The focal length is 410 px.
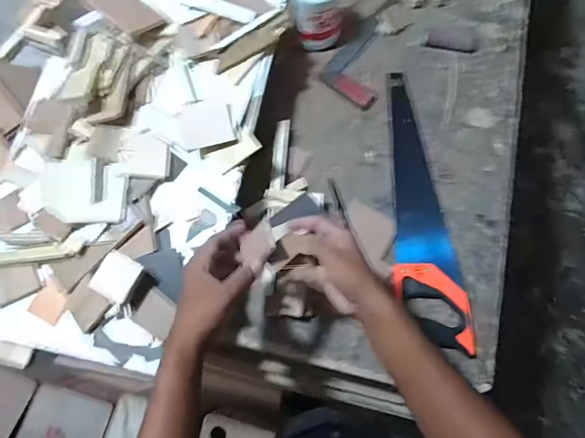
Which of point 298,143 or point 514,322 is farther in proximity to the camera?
point 514,322

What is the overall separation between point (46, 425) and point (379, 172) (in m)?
1.103

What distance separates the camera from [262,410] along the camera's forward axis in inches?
47.93

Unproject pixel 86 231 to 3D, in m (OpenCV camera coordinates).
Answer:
(-0.304, 0.019, 0.601)

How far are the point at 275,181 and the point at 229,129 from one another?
0.405 feet

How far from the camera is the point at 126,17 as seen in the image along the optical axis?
2.265 ft

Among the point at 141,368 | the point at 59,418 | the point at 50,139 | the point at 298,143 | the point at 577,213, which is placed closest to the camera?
the point at 141,368

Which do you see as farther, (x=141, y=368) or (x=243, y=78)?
(x=243, y=78)

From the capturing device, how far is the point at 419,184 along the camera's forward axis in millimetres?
732

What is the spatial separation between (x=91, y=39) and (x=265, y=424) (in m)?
1.085

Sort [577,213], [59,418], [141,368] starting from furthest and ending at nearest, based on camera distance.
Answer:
[577,213], [59,418], [141,368]

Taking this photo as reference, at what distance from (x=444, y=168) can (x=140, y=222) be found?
0.535 m

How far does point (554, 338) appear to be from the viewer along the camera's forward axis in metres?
1.394

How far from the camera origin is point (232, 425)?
1.137 m

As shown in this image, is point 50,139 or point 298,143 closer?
point 50,139

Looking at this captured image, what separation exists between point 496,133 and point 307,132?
0.345 metres

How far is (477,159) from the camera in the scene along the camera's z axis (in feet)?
2.426

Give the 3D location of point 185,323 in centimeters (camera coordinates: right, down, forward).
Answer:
(-12.0, 11.7, 45.6)

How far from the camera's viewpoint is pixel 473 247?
70.3 cm

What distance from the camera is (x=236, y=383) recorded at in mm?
1208

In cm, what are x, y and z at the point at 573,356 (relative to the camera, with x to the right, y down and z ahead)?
(96.2, 47.0, 139.2)

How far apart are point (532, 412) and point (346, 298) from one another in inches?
49.80

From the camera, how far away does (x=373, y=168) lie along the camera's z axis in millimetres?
752
